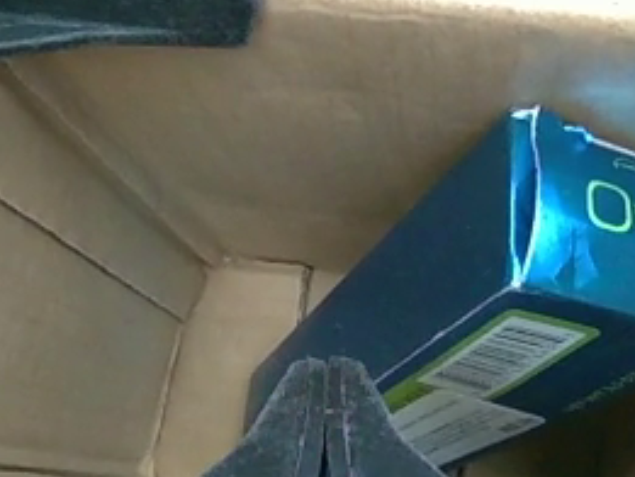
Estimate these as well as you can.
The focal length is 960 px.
Query: Distance from camera to the blue carton @ (531, 302): does it exceed 10 cm?
(A) Yes
(B) No
Result: A
Query: Distance from camera to point (103, 332): does it exceed 70 cm?
(A) Yes
(B) No
Result: B
Query: Distance from camera to point (6, 322): does it exceed 12 cm?
(A) No
(B) Yes
Result: B
Query: Distance from camera to point (439, 356): does it exceed 31 cm?
(A) Yes
(B) No
Result: B
Query: Distance from camera to point (560, 366): does it exceed 10 cm?
(A) Yes
(B) No
Result: A
Query: Distance from camera to point (334, 434): does it exceed 22 cm?
(A) No
(B) Yes
Result: A
Query: Point (358, 290) is less than 10 cm from camera, true?
(A) No
(B) Yes
Result: A
Query: How far into the scene is point (81, 210), counting from the camera?
(A) 26.0 cm
(B) 41.7 cm
Result: A
